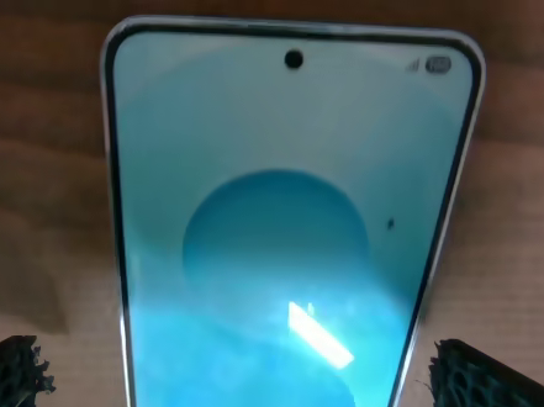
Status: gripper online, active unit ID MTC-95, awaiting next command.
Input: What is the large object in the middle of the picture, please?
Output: A smartphone
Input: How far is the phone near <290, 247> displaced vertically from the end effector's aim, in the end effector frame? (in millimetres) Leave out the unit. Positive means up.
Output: +29
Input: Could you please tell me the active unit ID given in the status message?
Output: MTC-95
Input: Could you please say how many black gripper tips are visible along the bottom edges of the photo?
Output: There are two black gripper tips visible.
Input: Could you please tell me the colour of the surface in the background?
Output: Brown
